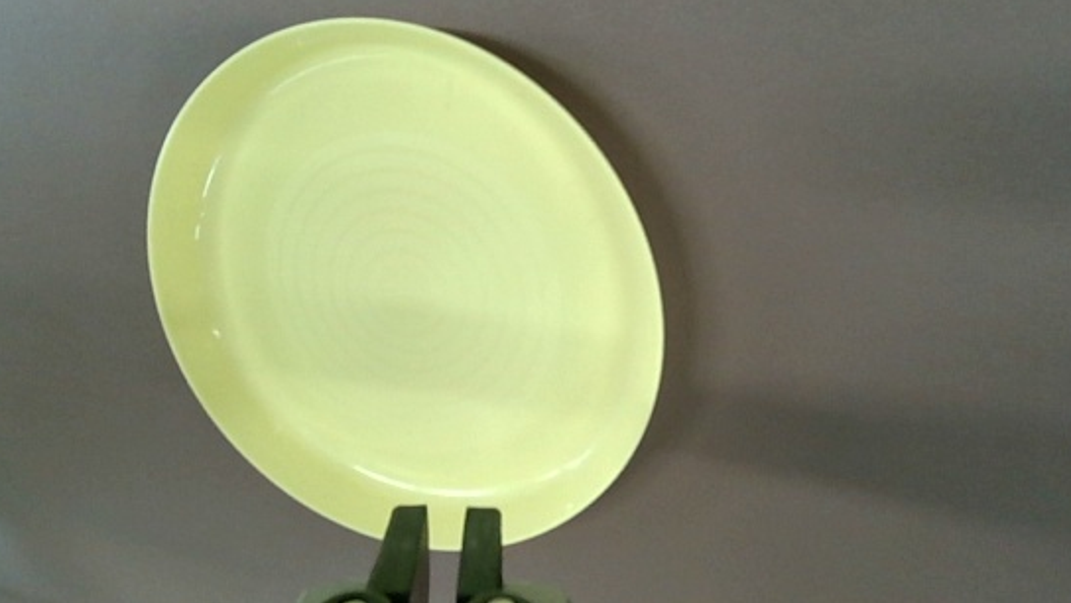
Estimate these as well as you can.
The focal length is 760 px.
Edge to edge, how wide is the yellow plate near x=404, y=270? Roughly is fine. around 18 cm
